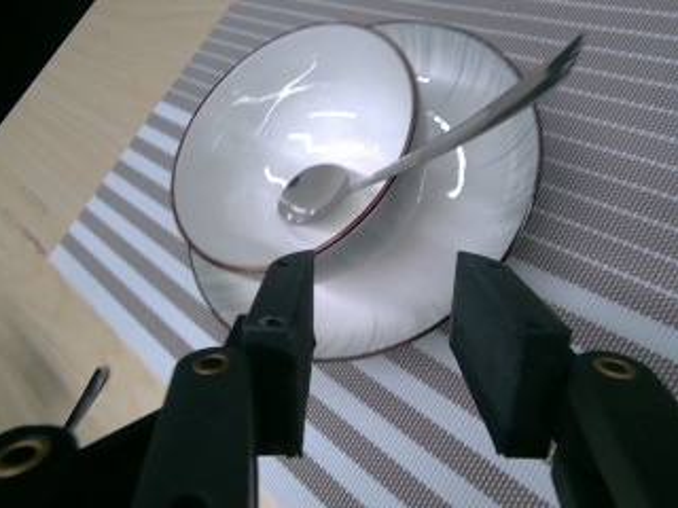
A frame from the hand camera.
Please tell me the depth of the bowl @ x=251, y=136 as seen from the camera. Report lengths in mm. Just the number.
224
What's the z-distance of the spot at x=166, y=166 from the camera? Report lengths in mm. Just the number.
329
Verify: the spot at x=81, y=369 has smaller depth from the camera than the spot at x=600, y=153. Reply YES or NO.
NO
